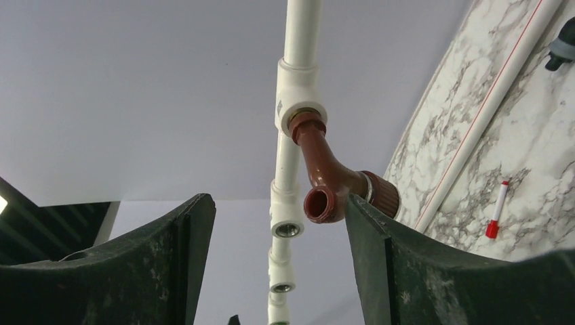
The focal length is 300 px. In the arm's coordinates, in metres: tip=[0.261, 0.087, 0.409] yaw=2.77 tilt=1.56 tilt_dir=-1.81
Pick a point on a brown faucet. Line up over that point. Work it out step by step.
Brown faucet: pixel (336, 182)
Where the gripper would land: (328, 202)
Gap right in the picture ≈ -0.006 m, after correcting for the viewing angle (in raw pixels, the point is right of the landing spot)
Gap up in the picture ≈ 0.015 m
Picture right, in the arm's axes = (cos(yaw), sin(yaw)) = (cos(2.77), sin(2.77)) = (-0.932, 0.363)
Picture up, in the arm's axes = (-sin(yaw), cos(yaw)) = (-0.363, -0.932)
Move = gap right * picture right + gap up * picture up = -0.006 * (-0.932, 0.363) + 0.015 * (-0.363, -0.932) = (0.000, -0.016) m
Target = tip + move = (0.261, 0.087) + (0.000, -0.016) = (0.261, 0.071) m
Distance to move = sqrt(0.000^2 + (-0.016)^2) = 0.016 m
Lined up before the move (within 0.02 m)? 0.016 < 0.02, so yes
